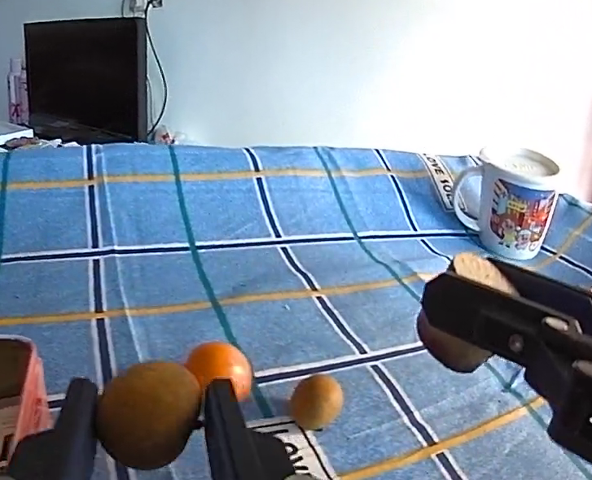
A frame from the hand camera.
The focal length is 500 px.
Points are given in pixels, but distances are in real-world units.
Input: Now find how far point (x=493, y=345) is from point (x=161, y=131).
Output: ~66.3 in.
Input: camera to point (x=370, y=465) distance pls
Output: ~8.8 in.
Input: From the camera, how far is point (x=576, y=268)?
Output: ~18.5 in.
